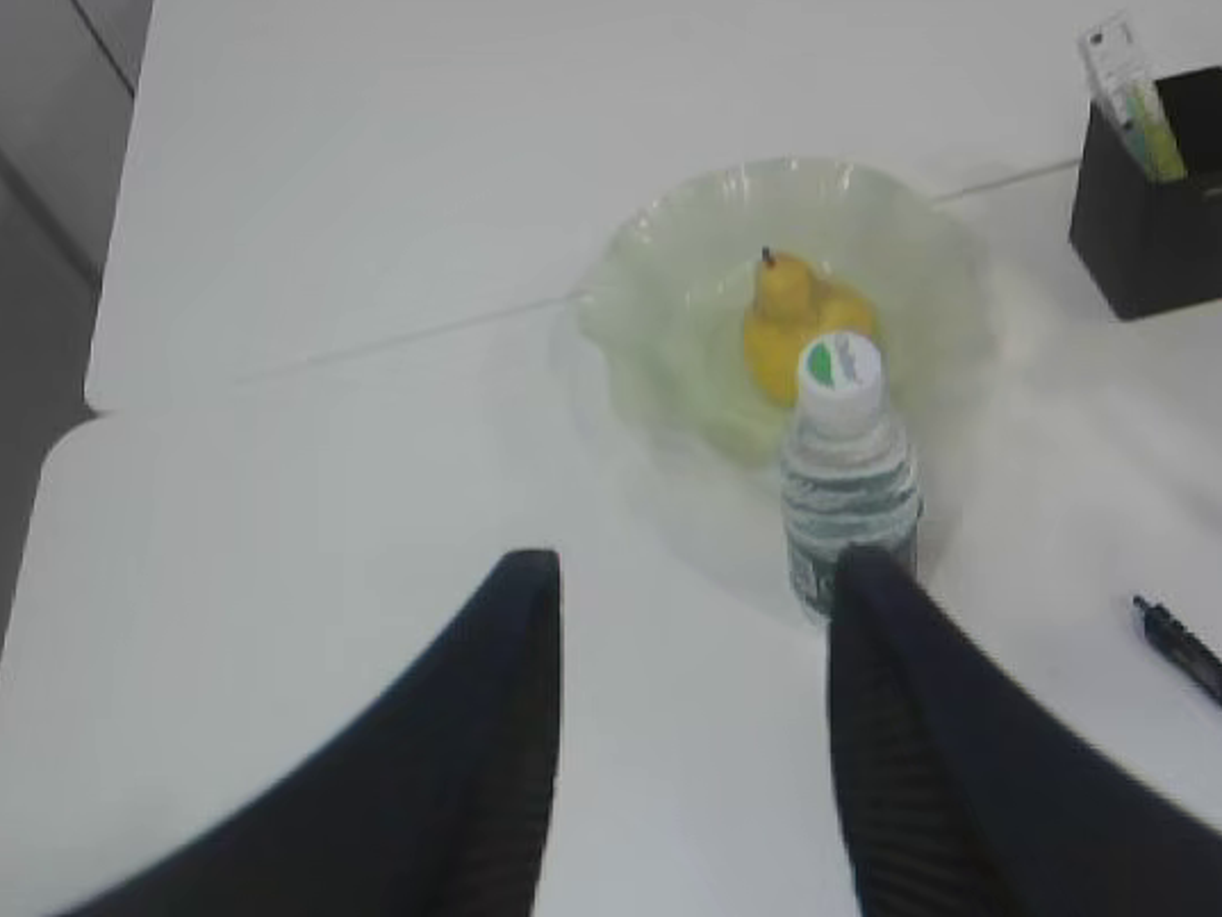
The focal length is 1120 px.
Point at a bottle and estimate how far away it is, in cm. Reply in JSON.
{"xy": [849, 478], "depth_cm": 43.3}
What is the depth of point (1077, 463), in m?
0.571
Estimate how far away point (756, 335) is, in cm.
59.2
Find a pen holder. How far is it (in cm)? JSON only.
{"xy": [1159, 244], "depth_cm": 57.9}
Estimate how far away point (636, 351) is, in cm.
62.4
